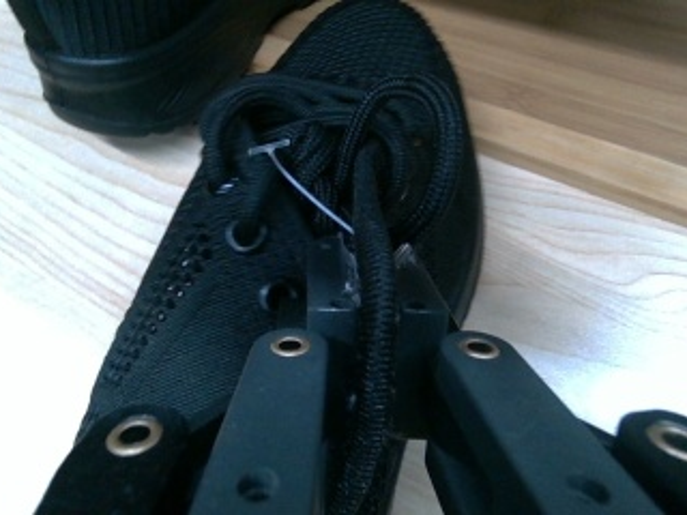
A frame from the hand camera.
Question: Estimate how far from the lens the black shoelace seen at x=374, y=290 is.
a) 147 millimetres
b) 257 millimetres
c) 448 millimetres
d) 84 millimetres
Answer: d

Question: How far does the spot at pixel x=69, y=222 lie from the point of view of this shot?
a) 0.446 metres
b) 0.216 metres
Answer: b

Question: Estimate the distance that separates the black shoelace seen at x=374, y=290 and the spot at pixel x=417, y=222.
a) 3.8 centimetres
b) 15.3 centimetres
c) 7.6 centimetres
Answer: a

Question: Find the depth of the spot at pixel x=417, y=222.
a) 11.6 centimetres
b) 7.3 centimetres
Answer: a

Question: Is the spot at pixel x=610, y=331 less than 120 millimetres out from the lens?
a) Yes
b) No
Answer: b

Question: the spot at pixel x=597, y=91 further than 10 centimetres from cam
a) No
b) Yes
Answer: b

